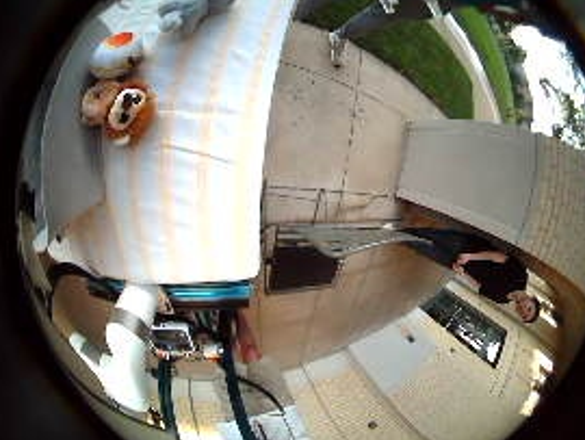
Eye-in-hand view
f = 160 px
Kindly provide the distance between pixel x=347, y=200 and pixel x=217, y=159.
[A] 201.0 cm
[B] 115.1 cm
B
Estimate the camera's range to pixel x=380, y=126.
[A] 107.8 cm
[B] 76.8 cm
A
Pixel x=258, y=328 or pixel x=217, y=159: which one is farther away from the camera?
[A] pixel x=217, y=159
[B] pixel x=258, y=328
B
